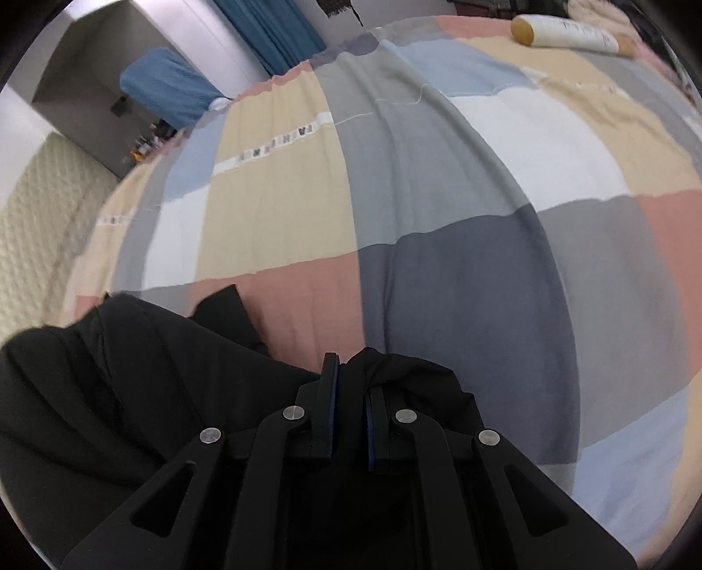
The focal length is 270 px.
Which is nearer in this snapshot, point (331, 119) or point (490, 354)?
point (490, 354)

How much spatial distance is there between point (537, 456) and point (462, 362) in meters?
0.083

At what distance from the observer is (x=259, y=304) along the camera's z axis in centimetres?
24.9

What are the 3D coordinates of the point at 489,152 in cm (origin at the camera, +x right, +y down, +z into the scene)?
(12.2, -12.1, 18.8)

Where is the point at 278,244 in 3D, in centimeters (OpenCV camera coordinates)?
(-7.1, -5.0, 26.6)

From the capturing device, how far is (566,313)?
13.3 cm

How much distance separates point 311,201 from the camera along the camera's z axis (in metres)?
0.265

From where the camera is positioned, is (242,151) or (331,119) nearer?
(331,119)

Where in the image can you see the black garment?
(109,373)

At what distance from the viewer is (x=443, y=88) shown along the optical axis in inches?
9.43

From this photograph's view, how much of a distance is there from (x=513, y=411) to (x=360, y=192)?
0.218m

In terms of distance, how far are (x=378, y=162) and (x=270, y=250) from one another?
0.142m

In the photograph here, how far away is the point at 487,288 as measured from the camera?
0.162 m

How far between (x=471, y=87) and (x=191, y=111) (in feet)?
3.049

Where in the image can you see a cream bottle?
[570,32]

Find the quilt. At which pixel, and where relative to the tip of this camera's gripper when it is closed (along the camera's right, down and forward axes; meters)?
(438,219), offset (0.068, -0.093, 0.064)

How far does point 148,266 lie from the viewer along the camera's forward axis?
1.225ft

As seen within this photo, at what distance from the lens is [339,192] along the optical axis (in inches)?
9.97

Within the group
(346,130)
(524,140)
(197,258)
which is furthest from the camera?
(197,258)

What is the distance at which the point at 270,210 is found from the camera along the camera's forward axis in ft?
0.952
